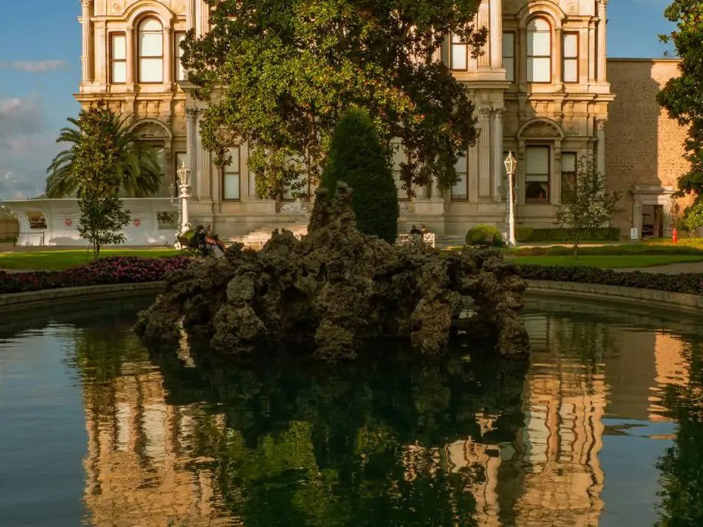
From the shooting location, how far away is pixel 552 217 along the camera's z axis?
47255 mm

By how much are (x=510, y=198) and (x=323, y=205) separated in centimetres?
2559

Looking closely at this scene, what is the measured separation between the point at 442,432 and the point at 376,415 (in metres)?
0.83

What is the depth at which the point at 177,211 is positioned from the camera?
41951 mm

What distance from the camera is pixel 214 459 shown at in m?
6.25

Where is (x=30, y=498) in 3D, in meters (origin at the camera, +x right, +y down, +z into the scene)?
(-1.92, 1.40, 5.45)

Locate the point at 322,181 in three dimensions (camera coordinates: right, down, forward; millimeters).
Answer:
(-664, -1911, 21113)

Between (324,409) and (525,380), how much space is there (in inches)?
95.4

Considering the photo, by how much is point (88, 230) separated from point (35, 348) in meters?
14.2

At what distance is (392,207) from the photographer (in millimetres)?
20964

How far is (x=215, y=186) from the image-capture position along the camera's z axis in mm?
43881

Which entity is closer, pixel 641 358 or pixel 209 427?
pixel 209 427

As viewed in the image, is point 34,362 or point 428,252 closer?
point 34,362

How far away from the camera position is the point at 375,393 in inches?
341

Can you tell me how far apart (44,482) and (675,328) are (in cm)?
1036

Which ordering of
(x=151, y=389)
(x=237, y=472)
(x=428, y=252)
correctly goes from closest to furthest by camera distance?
(x=237, y=472) < (x=151, y=389) < (x=428, y=252)

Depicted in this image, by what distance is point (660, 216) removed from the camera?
50.8 meters

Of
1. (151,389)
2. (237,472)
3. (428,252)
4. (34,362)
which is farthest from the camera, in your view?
(428,252)

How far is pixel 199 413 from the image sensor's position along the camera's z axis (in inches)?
304

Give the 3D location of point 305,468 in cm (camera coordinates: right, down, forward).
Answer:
(-30, 137, 607)

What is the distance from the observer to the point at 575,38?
48684mm

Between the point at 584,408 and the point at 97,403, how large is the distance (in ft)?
14.2

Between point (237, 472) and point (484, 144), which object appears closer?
point (237, 472)
